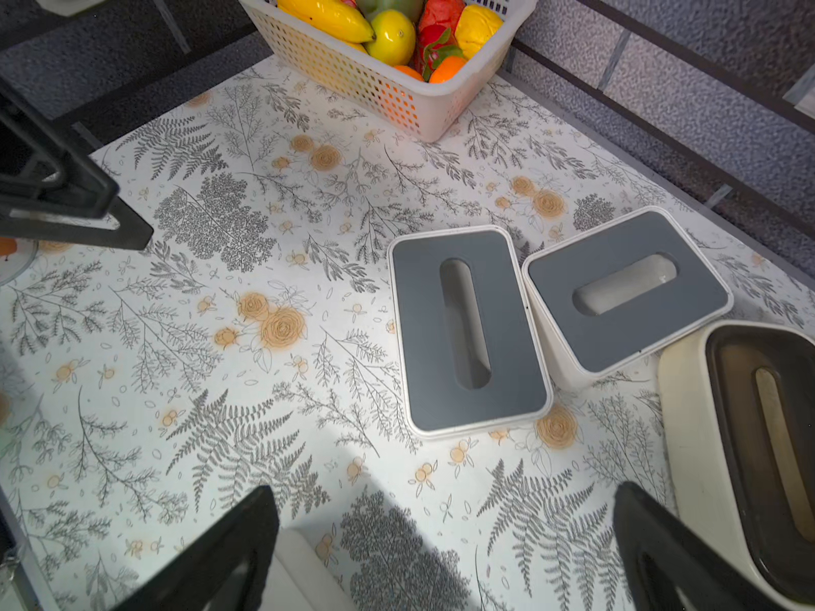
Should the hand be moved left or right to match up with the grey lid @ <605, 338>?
right
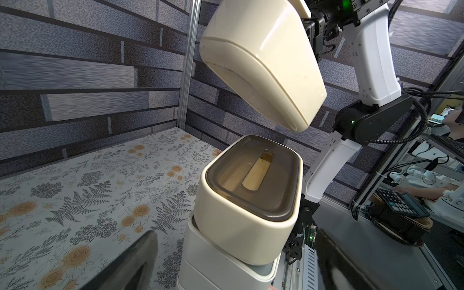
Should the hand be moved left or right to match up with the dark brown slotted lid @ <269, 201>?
right
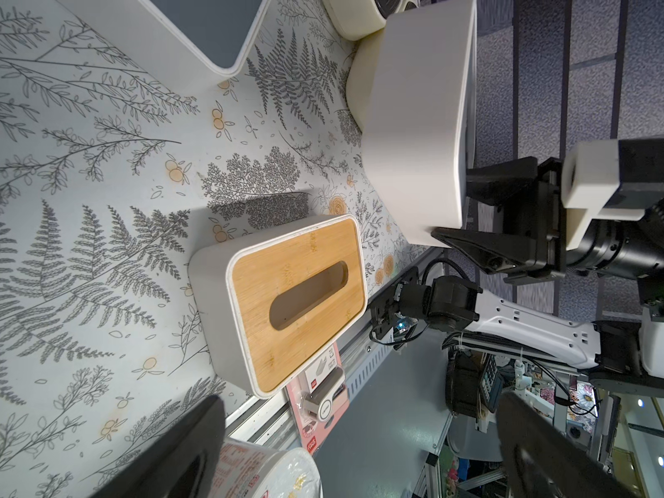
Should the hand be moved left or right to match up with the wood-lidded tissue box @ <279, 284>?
left
